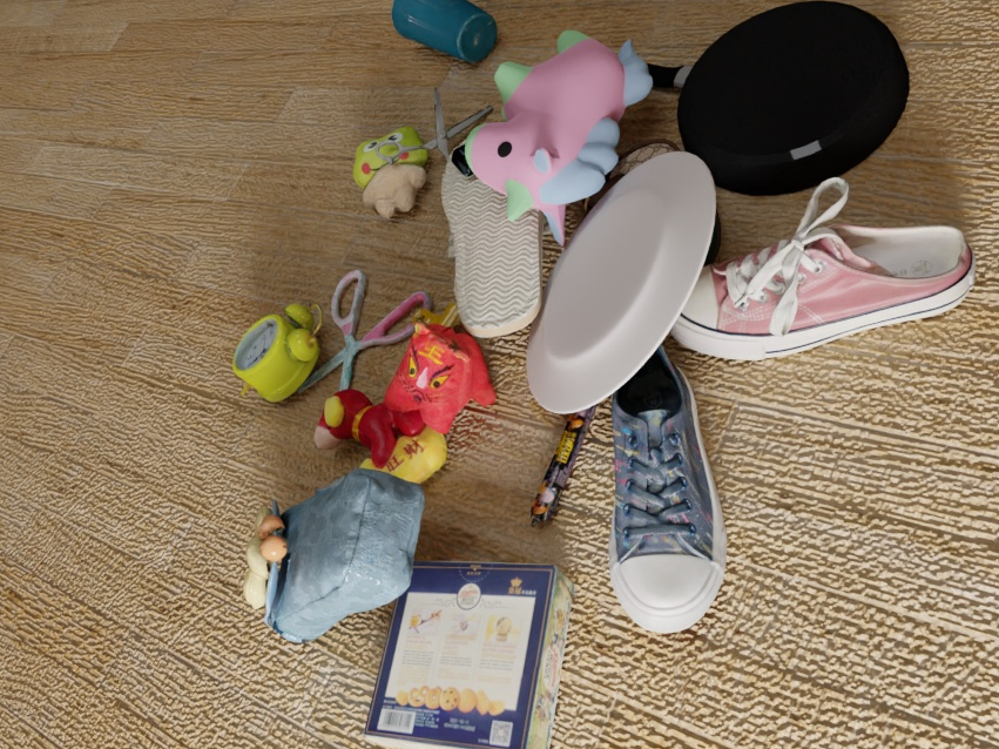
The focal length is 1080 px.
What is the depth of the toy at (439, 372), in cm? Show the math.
Opposite edges: (401, 360), (495, 401)
Actual span across the line of sight ≈ 9.2 cm
Span in the image = sqrt((495 - 401)^2 + (401 - 360)^2) = 103 px
Distance from the camera = focal length * actual span / span in the image = 1080 * 9.2 / 103 = 96.5 cm
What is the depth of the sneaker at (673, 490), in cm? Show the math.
Opposite edges: (661, 347), (659, 634)
Actual span across the line of sight ≈ 21.5 cm
Span in the image = sqrt((661 - 659)^2 + (634 - 347)^2) = 287 px
Distance from the camera = focal length * actual span / span in the image = 1080 * 21.5 / 287 = 80.9 cm
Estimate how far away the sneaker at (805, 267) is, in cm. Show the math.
Opposite edges: (672, 329), (971, 248)
Actual span across the line of sight ≈ 24.1 cm
Span in the image = sqrt((971 - 672)^2 + (329 - 248)^2) = 310 px
Distance from the camera = focal length * actual span / span in the image = 1080 * 24.1 / 310 = 84.0 cm
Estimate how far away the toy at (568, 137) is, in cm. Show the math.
Opposite edges: (594, 40), (509, 220)
Actual span across the line of sight ≈ 18.6 cm
Span in the image = sqrt((594 - 509)^2 + (220 - 40)^2) = 199 px
Distance from the camera = focal length * actual span / span in the image = 1080 * 18.6 / 199 = 100.9 cm
